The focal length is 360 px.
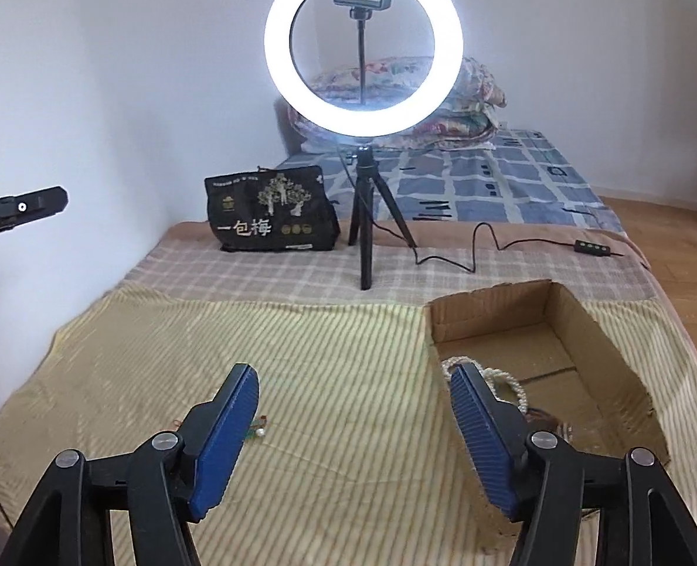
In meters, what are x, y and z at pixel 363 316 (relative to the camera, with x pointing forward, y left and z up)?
(0.462, -0.019, -0.042)

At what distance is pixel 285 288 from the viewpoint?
0.538m

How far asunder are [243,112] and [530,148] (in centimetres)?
99.2

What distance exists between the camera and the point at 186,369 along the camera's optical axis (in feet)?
1.364

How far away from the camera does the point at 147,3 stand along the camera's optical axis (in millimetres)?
524

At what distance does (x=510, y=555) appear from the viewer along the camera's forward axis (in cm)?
20.0

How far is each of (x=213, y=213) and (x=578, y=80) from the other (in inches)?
63.58

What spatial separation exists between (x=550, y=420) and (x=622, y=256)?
389mm

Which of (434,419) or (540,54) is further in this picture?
(540,54)

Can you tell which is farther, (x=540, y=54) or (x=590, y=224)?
(x=540, y=54)

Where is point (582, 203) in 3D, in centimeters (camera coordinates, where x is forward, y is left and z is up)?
(72.1, -56.4, 19.0)

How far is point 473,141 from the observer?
1103 mm

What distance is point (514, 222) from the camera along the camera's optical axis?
2.162 ft

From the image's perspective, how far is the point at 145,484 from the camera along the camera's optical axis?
0.058 metres

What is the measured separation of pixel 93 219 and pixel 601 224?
101.4 cm

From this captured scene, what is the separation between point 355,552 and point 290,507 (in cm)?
7.0

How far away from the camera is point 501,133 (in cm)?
133.3

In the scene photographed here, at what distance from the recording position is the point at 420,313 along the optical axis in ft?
1.477

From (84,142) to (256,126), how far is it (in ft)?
2.117

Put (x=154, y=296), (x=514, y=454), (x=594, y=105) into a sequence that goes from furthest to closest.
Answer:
(x=594, y=105) > (x=154, y=296) > (x=514, y=454)

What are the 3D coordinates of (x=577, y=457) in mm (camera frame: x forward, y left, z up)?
(62, -51, -40)

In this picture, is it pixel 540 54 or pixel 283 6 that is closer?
pixel 283 6

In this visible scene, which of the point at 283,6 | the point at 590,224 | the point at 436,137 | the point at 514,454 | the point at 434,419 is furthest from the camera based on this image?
the point at 436,137
